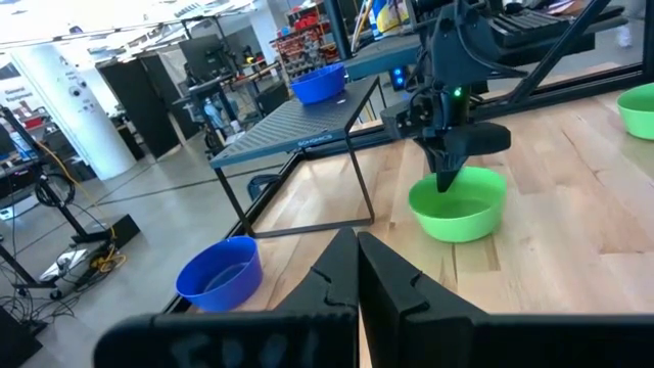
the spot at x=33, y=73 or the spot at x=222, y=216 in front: spot at x=222, y=216
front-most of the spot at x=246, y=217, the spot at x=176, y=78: spot at x=246, y=217
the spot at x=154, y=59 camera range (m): 4.4
